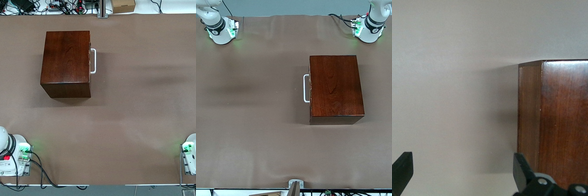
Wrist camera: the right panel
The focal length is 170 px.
What lateral offset separates the box located at (x=570, y=126) from the gripper's fingertips? A rough figure will do. Spell it out.
Answer:
Right by twenty-four centimetres.
How far should the end effector advance along its axis to be level with the box located at (x=570, y=126)? A rough figure will do. Spell it out.
Answer:
Twenty-four centimetres.
